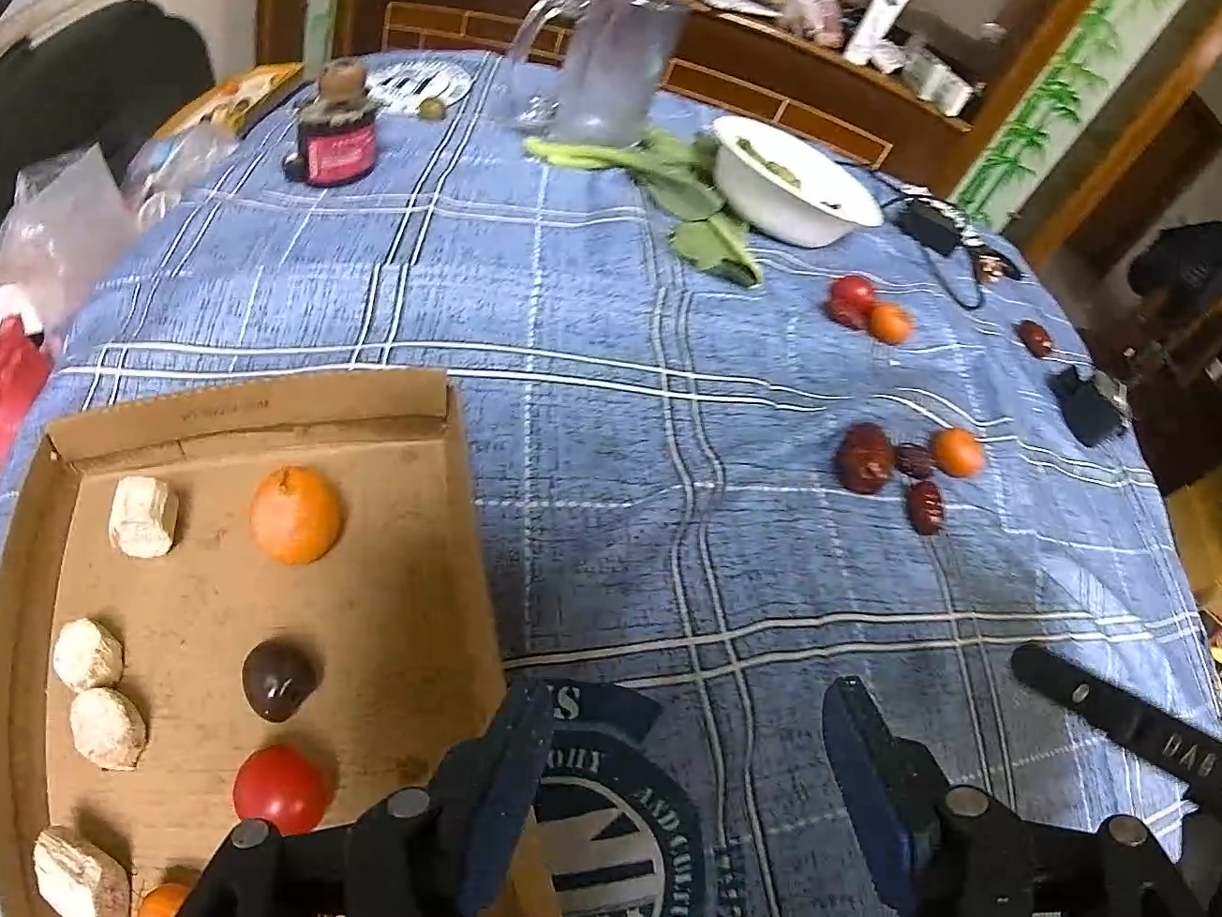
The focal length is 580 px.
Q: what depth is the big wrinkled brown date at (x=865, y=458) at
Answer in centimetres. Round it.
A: Estimated at 29 centimetres.
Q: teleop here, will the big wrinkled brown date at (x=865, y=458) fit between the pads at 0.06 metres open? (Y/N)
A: Y
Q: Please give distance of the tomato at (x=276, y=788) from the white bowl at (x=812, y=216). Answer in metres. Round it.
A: approx 0.44 metres
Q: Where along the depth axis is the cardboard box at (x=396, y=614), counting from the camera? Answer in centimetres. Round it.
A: Close to 19 centimetres.
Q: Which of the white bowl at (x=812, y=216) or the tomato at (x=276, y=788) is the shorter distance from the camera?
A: The closer one is the tomato.
